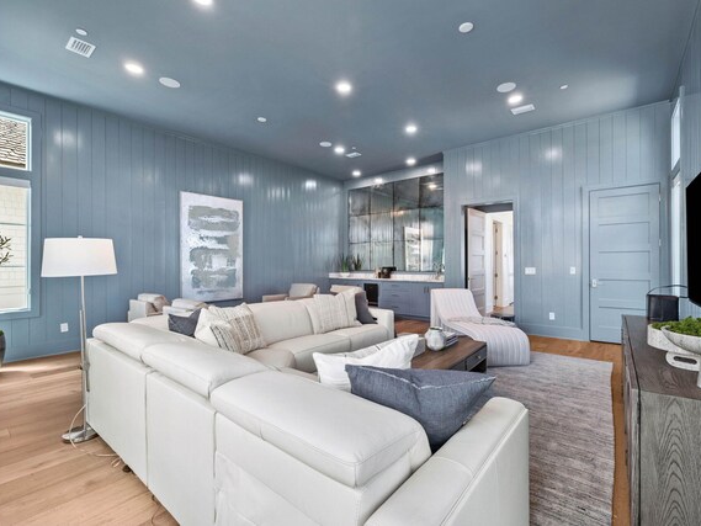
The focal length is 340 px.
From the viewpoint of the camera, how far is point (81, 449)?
88.0 inches

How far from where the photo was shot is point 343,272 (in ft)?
26.7

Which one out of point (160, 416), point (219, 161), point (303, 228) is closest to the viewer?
point (160, 416)

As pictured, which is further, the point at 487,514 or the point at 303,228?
the point at 303,228

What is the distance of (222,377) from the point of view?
4.24 ft

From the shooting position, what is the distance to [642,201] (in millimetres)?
4446

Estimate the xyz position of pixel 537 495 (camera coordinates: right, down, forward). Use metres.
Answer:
(0.94, 1.17, 1.69)

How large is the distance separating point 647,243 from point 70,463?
6239mm

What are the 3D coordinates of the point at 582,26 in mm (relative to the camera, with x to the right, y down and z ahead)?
(2019, -2058, 2913)

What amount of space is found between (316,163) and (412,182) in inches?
82.3

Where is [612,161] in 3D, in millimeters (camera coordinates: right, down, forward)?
(3651, -1403, 4635)

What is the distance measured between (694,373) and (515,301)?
432cm

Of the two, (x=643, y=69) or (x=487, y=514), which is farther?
(x=643, y=69)

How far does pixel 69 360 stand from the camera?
4.20 meters

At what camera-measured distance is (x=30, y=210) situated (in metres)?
4.23

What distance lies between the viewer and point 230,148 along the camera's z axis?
618cm

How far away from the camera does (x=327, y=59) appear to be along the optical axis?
347 centimetres

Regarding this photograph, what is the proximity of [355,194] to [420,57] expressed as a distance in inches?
197

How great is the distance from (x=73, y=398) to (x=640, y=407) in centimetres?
399

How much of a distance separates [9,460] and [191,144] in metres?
4.75

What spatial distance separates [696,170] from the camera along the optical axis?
2.73 meters

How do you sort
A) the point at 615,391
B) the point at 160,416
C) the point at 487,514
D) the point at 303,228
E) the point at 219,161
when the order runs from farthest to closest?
1. the point at 303,228
2. the point at 219,161
3. the point at 615,391
4. the point at 160,416
5. the point at 487,514

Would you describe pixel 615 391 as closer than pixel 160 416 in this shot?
No
